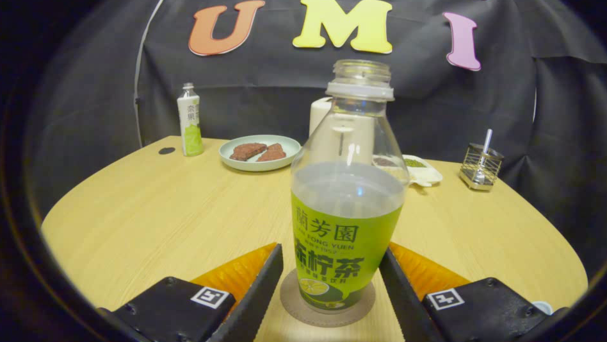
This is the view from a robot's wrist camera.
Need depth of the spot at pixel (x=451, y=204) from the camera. 340 mm.
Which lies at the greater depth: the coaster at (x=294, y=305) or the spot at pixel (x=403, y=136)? The spot at pixel (x=403, y=136).
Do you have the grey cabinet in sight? Nope.
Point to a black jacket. Black jacket not found.
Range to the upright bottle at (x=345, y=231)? 94 mm.
